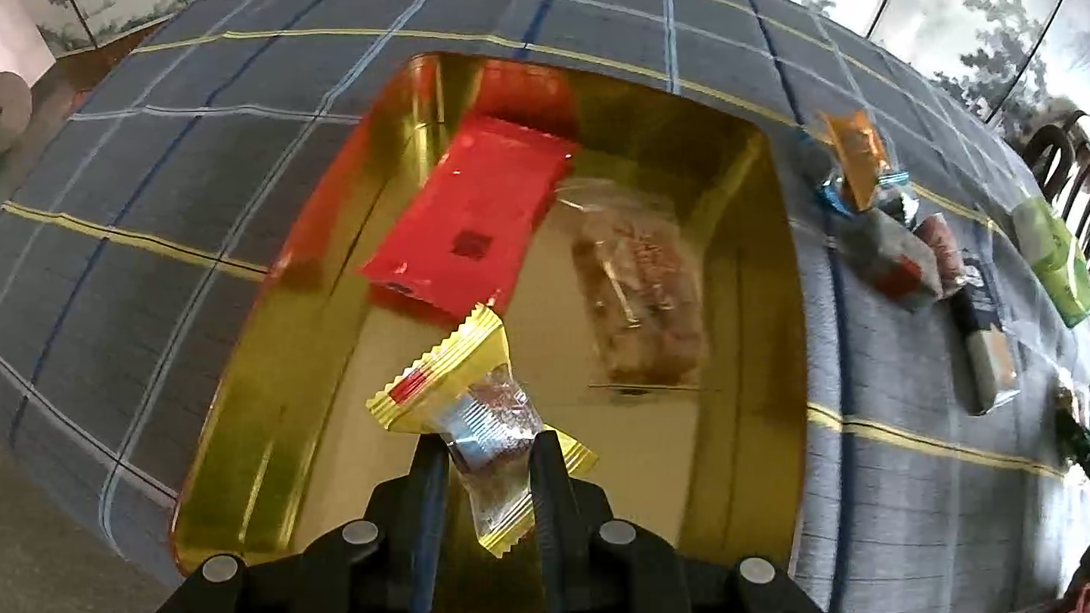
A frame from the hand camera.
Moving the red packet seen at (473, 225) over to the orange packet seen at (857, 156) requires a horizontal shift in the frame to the right.
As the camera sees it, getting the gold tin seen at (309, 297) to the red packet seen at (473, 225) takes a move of 2.4 inches right, 1.2 inches up and 0.9 inches forward.
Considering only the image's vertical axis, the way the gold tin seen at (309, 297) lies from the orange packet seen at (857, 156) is down.
